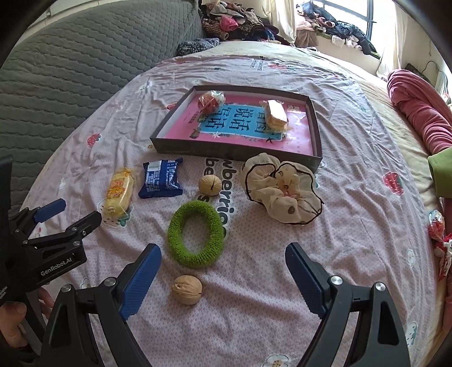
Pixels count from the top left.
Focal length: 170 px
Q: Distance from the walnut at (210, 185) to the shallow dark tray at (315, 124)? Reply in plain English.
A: Between the shallow dark tray at (315, 124) and the walnut at (210, 185), the distance is 9.5 in.
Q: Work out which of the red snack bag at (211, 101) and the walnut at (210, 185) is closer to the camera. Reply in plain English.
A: Of the red snack bag at (211, 101) and the walnut at (210, 185), the camera is closer to the walnut.
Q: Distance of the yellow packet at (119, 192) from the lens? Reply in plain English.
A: The depth of the yellow packet at (119, 192) is 9.2 in.
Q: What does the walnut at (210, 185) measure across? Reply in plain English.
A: The walnut at (210, 185) measures 1.3 in across.
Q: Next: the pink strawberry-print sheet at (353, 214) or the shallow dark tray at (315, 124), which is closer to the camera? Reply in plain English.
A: Of the pink strawberry-print sheet at (353, 214) and the shallow dark tray at (315, 124), the shallower in depth is the pink strawberry-print sheet.
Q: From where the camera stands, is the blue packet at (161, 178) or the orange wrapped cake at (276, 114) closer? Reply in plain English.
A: Depth-wise, of the blue packet at (161, 178) and the orange wrapped cake at (276, 114), the nearer is the blue packet.
